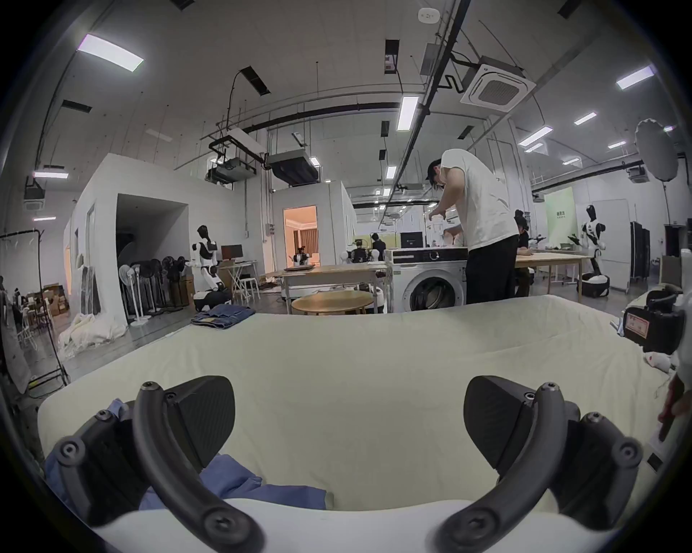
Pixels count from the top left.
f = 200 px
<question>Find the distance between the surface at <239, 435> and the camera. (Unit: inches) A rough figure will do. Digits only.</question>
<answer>10</answer>
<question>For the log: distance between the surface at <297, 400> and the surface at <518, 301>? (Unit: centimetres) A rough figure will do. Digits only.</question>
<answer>111</answer>
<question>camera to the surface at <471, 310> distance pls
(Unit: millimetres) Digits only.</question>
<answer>808</answer>
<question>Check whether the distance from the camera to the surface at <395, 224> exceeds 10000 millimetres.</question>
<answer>No.</answer>
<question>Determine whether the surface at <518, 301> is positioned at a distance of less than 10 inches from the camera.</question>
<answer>No.</answer>
